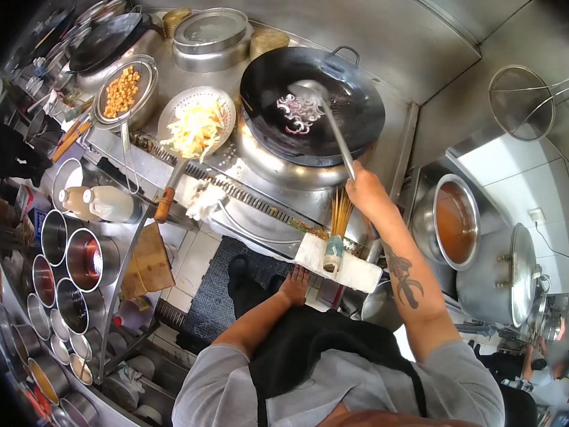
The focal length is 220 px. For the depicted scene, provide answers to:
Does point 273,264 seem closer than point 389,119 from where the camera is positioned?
No

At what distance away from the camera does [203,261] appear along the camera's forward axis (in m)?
1.28

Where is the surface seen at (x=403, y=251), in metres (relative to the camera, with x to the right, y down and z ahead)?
(0.209, 0.068, 0.341)

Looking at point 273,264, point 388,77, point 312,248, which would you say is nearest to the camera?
point 312,248

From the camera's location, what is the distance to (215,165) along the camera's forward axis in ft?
2.30

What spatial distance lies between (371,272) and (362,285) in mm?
52

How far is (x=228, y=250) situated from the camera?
130.7cm

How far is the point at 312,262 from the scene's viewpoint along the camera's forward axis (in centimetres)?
60.2

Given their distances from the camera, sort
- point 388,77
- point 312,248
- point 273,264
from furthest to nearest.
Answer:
point 273,264 > point 388,77 > point 312,248

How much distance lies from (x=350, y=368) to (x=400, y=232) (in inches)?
9.56

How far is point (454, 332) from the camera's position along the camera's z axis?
0.767 feet

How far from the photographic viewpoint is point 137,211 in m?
0.54

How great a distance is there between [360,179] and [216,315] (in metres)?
1.21

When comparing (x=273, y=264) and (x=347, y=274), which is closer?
(x=347, y=274)

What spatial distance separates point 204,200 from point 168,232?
657mm

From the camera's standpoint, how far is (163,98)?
635mm

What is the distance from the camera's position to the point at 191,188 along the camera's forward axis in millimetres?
607

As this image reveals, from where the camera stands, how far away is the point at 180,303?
1.20 meters

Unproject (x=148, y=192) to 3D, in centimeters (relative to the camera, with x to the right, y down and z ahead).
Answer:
(-92.9, -14.3, 127.7)

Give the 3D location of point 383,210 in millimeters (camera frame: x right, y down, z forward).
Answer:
(178, -6, 367)

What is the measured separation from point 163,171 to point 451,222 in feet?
3.53

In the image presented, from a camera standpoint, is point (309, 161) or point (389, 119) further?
point (389, 119)

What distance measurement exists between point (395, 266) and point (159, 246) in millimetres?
865
